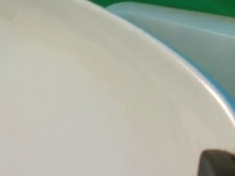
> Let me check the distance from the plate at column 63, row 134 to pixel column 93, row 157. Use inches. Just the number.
0.6
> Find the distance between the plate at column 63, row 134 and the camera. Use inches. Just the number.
7.1
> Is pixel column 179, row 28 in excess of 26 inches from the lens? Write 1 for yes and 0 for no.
0
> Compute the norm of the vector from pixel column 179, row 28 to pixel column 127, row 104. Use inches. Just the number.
10.4
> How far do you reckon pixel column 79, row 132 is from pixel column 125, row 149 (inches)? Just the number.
0.8
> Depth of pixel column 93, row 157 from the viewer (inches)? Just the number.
6.8
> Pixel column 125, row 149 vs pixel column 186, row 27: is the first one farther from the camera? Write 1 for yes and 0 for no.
0
